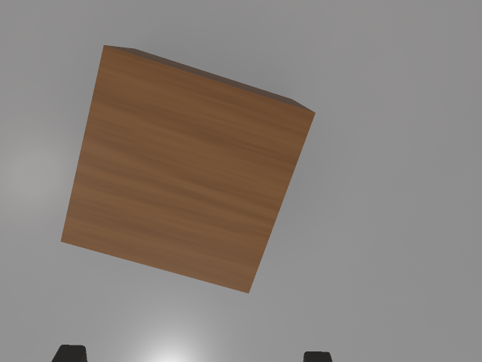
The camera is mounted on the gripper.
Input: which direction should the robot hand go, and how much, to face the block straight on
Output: Left by 4 mm, up by 51 mm
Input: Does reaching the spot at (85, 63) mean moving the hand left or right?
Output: Left
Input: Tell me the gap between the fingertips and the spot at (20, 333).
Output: 111 mm
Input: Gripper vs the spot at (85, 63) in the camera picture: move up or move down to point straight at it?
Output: Up
